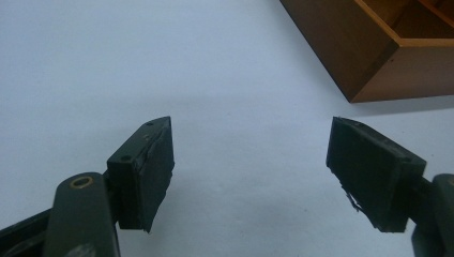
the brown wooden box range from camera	150 millimetres.
